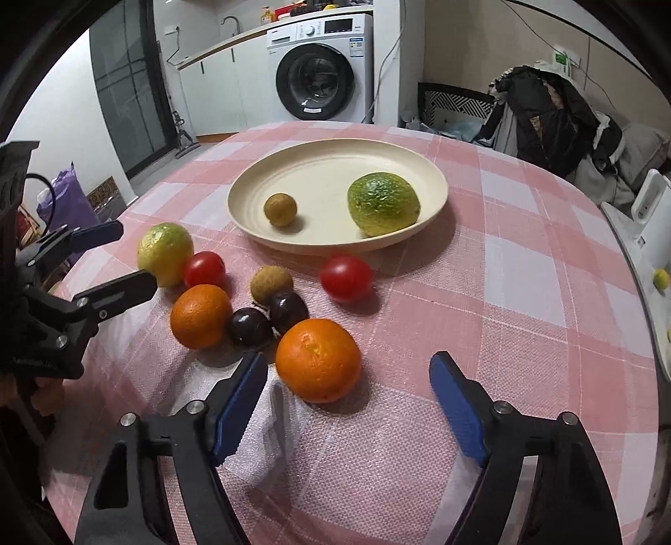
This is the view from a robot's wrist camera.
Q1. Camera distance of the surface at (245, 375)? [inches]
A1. The camera is 3.6in from the surface at (245, 375).

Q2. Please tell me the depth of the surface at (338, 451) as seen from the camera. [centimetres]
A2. Its depth is about 10.6cm.

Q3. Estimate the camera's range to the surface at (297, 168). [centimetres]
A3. Depth: 27.8cm.

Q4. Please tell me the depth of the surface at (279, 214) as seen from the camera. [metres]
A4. Close to 0.187m.

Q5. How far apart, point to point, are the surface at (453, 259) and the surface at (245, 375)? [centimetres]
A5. Estimated: 16.2cm.

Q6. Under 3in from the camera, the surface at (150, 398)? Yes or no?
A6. No.

